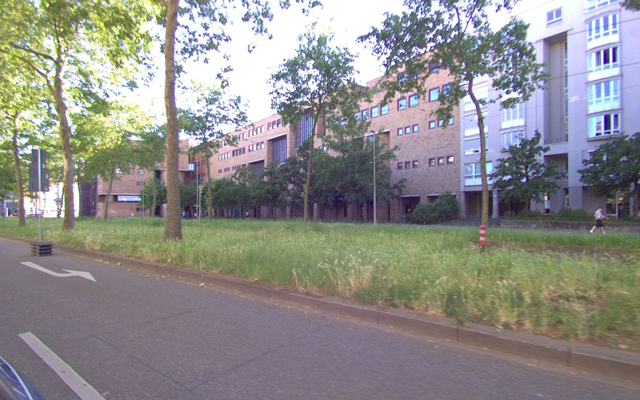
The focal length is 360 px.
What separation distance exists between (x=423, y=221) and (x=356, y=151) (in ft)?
33.6

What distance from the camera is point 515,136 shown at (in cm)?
3627

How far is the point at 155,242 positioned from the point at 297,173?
24457mm

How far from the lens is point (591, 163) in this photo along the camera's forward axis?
27.9 m

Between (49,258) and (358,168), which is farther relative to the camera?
(358,168)

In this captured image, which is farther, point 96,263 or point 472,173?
point 472,173

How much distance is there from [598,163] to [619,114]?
6.52m

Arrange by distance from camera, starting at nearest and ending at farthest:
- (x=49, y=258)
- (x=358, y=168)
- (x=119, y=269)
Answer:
(x=119, y=269)
(x=49, y=258)
(x=358, y=168)

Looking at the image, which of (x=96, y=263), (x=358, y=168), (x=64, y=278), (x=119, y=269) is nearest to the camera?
(x=64, y=278)

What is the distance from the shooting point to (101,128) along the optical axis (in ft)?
145

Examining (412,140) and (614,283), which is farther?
(412,140)

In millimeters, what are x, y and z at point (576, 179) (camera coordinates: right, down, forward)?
(22501, -1721, 32487)

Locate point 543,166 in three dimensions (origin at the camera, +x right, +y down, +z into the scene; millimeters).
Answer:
(21011, -3096, 34787)

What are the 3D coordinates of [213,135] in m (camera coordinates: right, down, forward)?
(-9.56, -5.63, 32.28)

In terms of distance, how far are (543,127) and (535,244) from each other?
2662 cm

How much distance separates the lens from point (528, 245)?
13.4m

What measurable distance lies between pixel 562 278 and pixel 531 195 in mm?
27238

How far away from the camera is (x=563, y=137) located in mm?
35293

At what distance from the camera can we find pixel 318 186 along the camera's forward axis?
4022 cm

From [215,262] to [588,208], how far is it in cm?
3706

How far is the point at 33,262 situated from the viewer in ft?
37.5

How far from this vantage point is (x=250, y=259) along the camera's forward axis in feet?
25.7

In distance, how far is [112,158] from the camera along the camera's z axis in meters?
43.4
